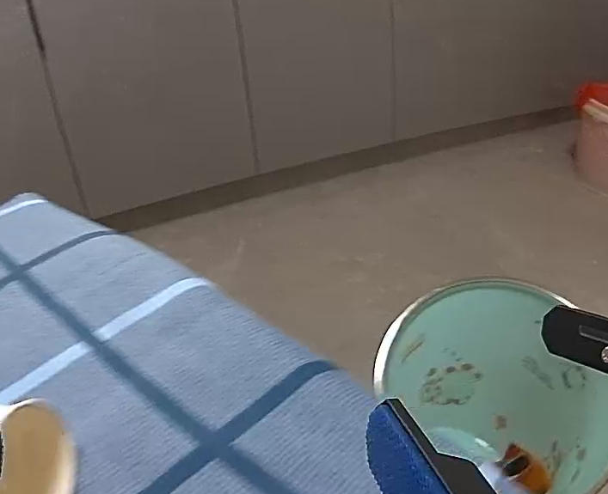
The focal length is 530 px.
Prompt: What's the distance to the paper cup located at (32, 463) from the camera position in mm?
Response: ~188 mm

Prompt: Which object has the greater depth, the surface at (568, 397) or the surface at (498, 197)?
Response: The surface at (498, 197)

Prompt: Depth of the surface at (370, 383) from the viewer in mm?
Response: ~876 mm

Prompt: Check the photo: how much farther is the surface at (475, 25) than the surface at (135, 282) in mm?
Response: ~1024 mm

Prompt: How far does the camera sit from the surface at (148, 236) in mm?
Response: ~1232 mm

